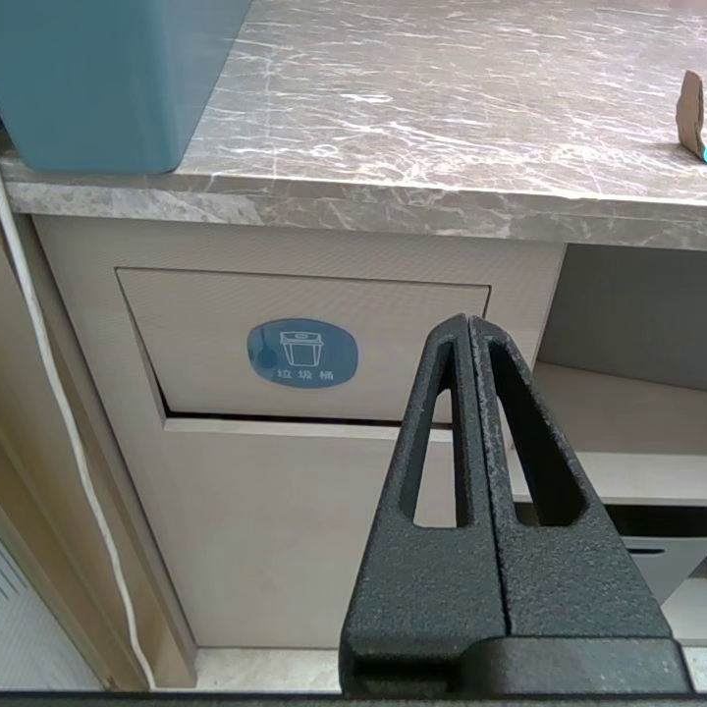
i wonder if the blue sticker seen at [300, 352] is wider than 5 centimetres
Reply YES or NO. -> YES.
